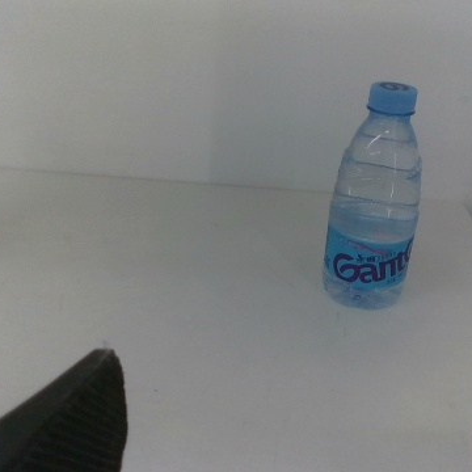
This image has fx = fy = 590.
Determine if the end effector, advanced 0.1 m along its pointing direction, would still be short of the bottle seen at (373, 218). (Y/N)
Y
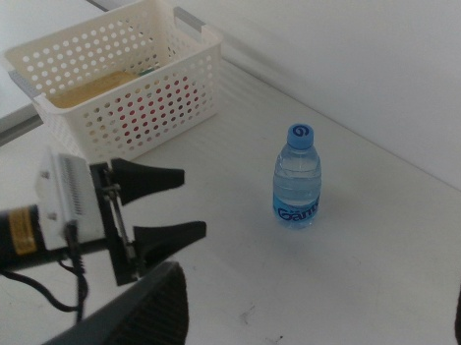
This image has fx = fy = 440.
Determine if the end effector, advanced 0.2 m along its pointing direction, would still be short of the bottle seen at (297, 167). (Y/N)
Y
